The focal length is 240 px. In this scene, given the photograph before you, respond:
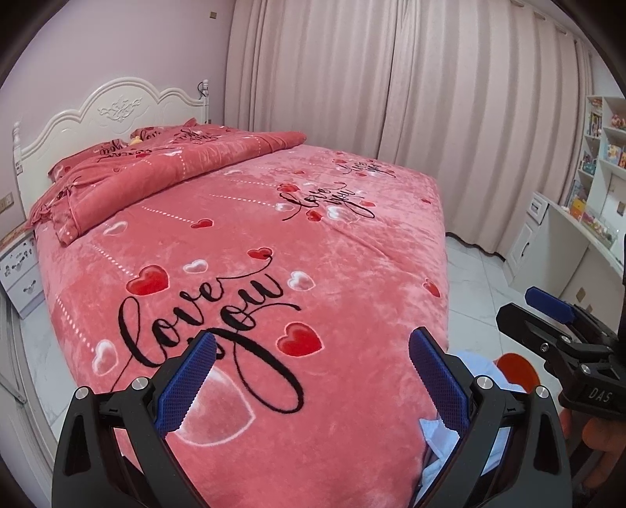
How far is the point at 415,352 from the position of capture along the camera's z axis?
4.02 inches

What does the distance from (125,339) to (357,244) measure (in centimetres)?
49.0

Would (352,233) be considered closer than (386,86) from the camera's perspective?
Yes

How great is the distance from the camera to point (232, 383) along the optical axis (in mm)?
247

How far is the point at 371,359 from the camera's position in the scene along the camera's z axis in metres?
0.295

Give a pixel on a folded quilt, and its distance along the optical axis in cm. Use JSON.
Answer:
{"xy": [156, 176], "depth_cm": 69.2}

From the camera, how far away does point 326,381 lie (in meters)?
0.263

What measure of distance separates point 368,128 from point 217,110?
5.133 feet

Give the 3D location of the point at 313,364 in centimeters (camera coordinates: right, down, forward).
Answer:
(0.3, 11.9, 28.2)

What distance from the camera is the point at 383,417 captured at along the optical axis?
0.229 metres

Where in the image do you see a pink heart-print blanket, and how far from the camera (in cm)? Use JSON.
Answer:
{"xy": [243, 250], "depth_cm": 47.8}

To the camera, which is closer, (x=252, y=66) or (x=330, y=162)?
(x=330, y=162)

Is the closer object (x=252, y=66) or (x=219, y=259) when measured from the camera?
(x=219, y=259)

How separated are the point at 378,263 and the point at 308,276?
0.153 m

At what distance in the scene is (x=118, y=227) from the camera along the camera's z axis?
52.9 centimetres

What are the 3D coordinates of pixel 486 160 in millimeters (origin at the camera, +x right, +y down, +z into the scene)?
(1322, -816, 1326)

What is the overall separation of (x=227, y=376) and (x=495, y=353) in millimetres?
1259

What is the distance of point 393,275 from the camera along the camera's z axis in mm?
449

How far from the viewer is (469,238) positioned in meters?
1.712
